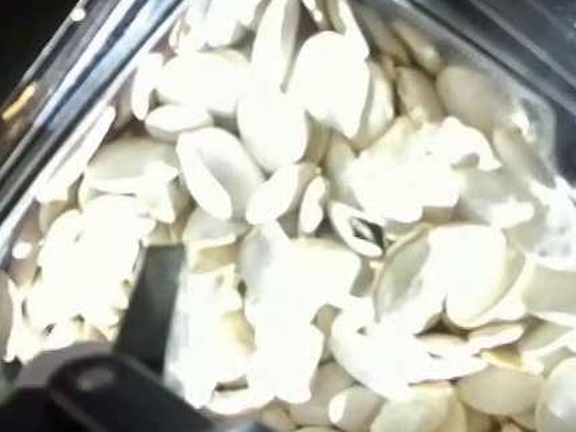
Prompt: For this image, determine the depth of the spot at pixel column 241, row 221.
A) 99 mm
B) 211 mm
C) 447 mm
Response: B) 211 mm

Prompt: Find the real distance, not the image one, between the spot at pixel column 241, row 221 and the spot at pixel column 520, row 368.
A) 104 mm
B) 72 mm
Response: B) 72 mm

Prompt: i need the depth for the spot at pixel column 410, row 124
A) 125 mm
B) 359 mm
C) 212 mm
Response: C) 212 mm

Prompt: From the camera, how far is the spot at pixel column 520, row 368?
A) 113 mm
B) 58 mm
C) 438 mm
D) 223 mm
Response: D) 223 mm

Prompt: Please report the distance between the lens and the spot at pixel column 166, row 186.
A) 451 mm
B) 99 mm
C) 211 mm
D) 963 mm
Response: C) 211 mm

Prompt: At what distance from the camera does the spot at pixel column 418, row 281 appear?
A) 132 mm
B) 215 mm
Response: B) 215 mm

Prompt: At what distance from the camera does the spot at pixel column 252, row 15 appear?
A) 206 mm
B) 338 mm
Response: A) 206 mm

